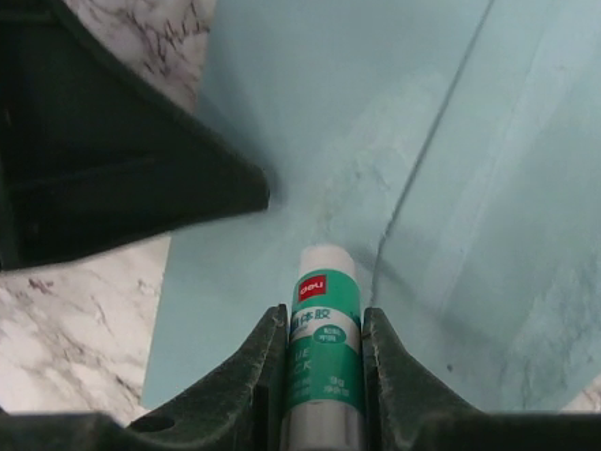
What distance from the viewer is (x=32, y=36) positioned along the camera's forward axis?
5.35 inches

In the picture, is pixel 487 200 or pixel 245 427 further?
pixel 487 200

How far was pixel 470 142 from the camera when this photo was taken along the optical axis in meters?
0.172

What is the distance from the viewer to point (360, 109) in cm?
18.5

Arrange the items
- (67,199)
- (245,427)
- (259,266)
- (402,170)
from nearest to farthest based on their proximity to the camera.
(245,427), (67,199), (402,170), (259,266)

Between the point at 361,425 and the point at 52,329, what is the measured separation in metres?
0.197

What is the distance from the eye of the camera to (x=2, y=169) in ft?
0.445

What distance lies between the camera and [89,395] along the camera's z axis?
257 millimetres

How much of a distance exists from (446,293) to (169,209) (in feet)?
0.318

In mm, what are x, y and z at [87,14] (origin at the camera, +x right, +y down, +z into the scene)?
(-82, -82, 220)

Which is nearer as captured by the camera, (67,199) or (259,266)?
(67,199)

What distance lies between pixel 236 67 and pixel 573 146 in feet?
0.392

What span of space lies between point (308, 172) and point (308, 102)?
0.024m

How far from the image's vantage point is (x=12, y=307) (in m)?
0.265

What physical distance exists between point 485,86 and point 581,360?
97mm

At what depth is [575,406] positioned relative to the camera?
17.3 cm

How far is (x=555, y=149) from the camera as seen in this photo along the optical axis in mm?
163

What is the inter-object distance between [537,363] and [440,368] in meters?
0.034

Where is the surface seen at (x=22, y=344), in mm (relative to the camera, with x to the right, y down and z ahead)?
(-133, 57, 268)

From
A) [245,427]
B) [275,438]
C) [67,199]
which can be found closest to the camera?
[245,427]

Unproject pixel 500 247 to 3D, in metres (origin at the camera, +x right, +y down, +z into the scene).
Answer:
(0.068, 0.007, 0.174)

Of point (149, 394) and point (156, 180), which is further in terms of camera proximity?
point (149, 394)

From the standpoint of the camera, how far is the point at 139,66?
0.705 ft
